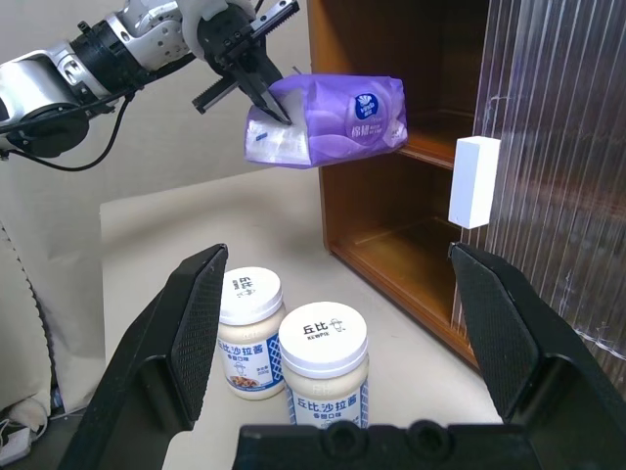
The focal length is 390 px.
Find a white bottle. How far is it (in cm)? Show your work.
Pixel: (323, 335)
Endpoints: (281, 366), (367, 364)
Apparent size = sqrt((367 - 281)^2 + (366 - 364)^2) = 86 px
Real size: about 5.2 cm
Depth = focal length * real size / apparent size = 390 * 5.2 / 86 = 23.6 cm
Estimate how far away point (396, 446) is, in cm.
6.1
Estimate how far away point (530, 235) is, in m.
0.236
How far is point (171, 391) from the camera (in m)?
0.071
